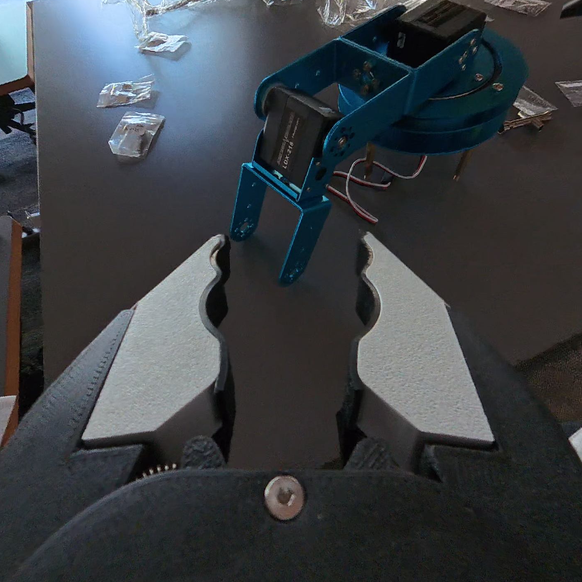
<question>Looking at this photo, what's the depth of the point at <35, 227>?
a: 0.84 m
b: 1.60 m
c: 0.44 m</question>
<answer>b</answer>
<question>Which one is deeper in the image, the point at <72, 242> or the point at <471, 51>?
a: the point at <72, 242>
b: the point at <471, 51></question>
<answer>a</answer>
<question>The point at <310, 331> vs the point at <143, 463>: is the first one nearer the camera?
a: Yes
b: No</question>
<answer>b</answer>
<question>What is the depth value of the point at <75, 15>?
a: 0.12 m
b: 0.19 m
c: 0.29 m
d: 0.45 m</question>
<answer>d</answer>
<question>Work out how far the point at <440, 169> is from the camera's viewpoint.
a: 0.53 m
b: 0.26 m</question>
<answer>b</answer>
